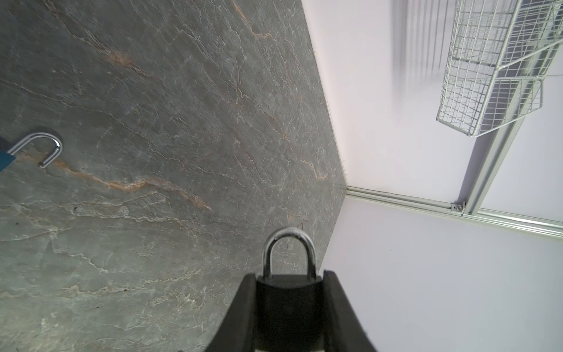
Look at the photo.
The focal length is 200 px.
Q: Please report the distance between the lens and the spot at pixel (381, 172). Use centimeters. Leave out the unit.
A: 71.6
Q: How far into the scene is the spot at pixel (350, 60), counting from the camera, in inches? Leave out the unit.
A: 19.0
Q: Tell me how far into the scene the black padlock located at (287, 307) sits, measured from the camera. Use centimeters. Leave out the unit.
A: 8.0
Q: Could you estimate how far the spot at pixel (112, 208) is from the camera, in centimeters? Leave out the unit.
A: 19.3
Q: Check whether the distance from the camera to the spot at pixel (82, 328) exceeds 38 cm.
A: No.
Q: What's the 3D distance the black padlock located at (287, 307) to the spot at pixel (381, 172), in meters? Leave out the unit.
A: 0.727
